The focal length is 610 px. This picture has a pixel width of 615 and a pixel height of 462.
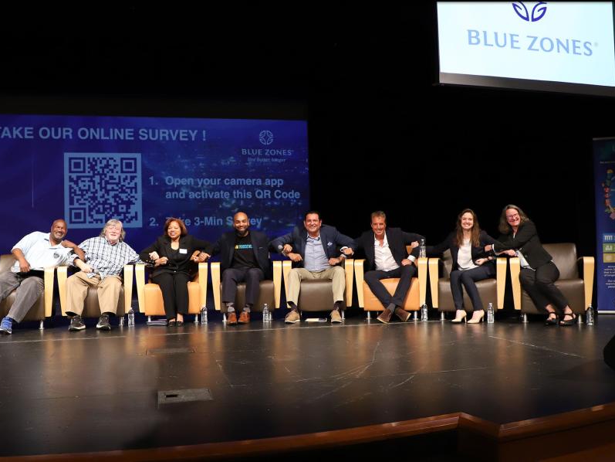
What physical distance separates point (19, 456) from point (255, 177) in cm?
579

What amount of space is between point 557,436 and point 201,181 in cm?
587

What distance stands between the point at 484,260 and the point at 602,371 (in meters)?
2.32

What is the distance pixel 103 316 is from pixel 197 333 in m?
0.90

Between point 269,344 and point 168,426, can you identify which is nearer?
point 168,426

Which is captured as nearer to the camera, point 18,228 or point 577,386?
point 577,386

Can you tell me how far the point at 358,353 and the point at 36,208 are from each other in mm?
4671

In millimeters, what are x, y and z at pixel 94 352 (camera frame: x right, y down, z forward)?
(-1390, 793, 3959)

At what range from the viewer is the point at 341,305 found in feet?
18.1

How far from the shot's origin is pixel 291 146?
7525 millimetres

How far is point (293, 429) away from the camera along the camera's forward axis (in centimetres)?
220

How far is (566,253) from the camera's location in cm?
545

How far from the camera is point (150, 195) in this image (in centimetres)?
715

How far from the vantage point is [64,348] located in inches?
164

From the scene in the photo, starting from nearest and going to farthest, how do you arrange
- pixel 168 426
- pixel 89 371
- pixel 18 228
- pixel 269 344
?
1. pixel 168 426
2. pixel 89 371
3. pixel 269 344
4. pixel 18 228

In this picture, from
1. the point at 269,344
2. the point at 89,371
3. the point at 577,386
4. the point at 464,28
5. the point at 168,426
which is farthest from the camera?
the point at 464,28

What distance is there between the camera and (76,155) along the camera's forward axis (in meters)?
6.95

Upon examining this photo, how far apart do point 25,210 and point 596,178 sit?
234 inches

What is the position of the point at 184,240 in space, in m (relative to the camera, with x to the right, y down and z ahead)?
(-1.14, 0.09, 5.61)

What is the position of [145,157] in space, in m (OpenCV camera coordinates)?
(-1.90, -0.86, 7.13)

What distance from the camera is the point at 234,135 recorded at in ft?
24.3

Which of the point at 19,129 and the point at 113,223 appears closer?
the point at 113,223

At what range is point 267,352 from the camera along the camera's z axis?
3.88 m
